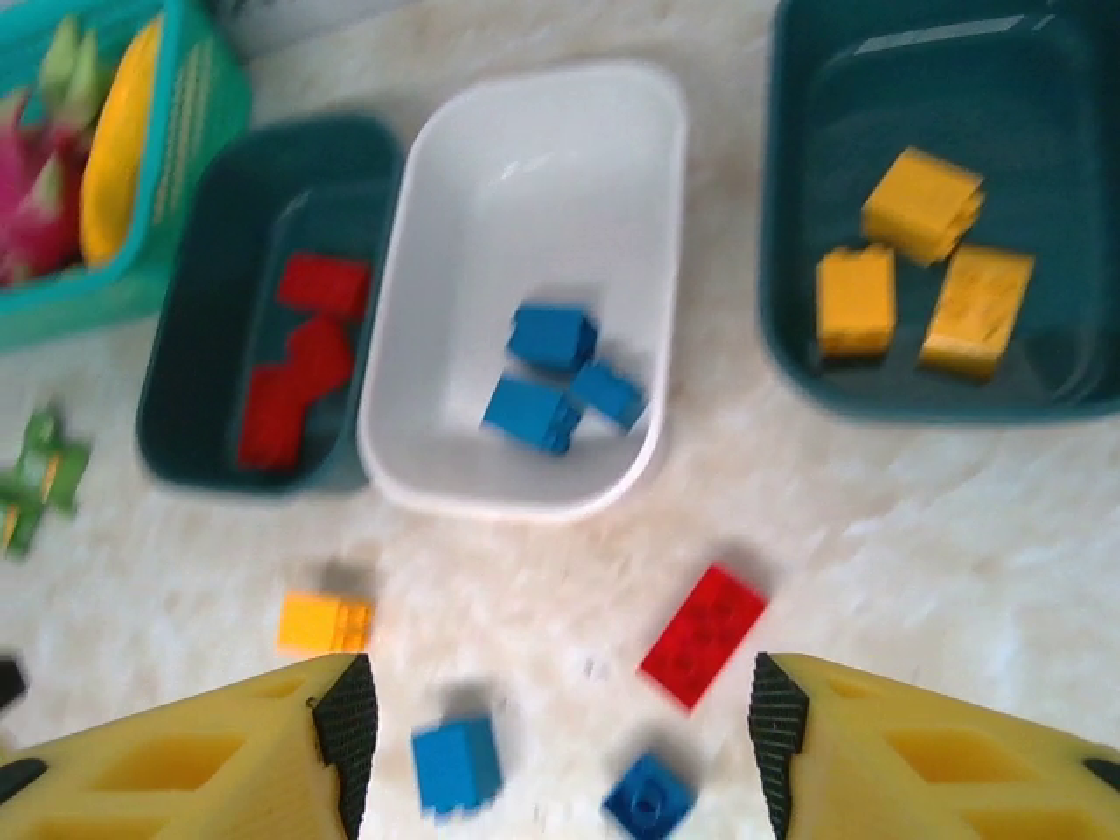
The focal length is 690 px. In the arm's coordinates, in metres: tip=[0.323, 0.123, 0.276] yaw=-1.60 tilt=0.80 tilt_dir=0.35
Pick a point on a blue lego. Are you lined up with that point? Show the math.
Blue lego: pixel (452, 753)
Where the gripper would land if lowered straight down: (758, 642)
Error right in the image ≈ -0.149 m
Error up in the image ≈ -0.052 m
Image right, in the arm's axes = (cos(yaw), sin(yaw)) = (cos(-1.60), sin(-1.60)) = (-0.029, -1.000)
Image up, in the arm's axes = (-sin(yaw), cos(yaw)) = (1.000, -0.029)
Move = error right × image right + error up × image up = -0.149 × (-0.029, -1.000) + (-0.052) × (1.000, -0.029) = (-0.048, 0.151) m
Goal = tip + move = (0.323, 0.123) + (-0.048, 0.151) = (0.275, 0.274) m
Distance to move = √((-0.048)² + 0.151²) = 0.158 m
Lined up (within 0.02 m)? 0.158 ≥ 0.02, so no
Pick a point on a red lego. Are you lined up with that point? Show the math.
Red lego: pixel (721, 608)
Where the gripper would land if lowered straight down: (758, 642)
Error right in the image ≈ -0.013 m
Error up in the image ≈ 0.016 m
Image right, in the arm's axes = (cos(yaw), sin(yaw)) = (cos(-1.60), sin(-1.60)) = (-0.029, -1.000)
Image up, in the arm's axes = (-sin(yaw), cos(yaw)) = (1.000, -0.029)
Move = error right × image right + error up × image up = -0.013 × (-0.029, -1.000) + 0.016 × (1.000, -0.029) = (0.016, 0.013) m
Goal = tip + move = (0.323, 0.123) + (0.016, 0.013) = (0.339, 0.136) m
Distance to move = √(0.016² + 0.013²) = 0.021 m
Lined up (within 0.02 m)? 0.021 ≥ 0.02, so no
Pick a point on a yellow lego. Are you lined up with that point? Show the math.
Yellow lego: pixel (923, 205)
Where the gripper would land if lowered straight down: (758, 642)
Error right in the image ≈ 0.095 m
Error up in the image ≈ 0.197 m
Image right, in the arm's axes = (cos(yaw), sin(yaw)) = (cos(-1.60), sin(-1.60)) = (-0.029, -1.000)
Image up, in the arm's axes = (-sin(yaw), cos(yaw)) = (1.000, -0.029)
Move = error right × image right + error up × image up = 0.095 × (-0.029, -1.000) + 0.197 × (1.000, -0.029) = (0.194, -0.101) m
Goal = tip + move = (0.323, 0.123) + (0.194, -0.101) = (0.517, 0.022) m
Distance to move = √(0.194² + (-0.101)²) = 0.219 m
Lined up (within 0.02 m)? 0.219 ≥ 0.02, so no
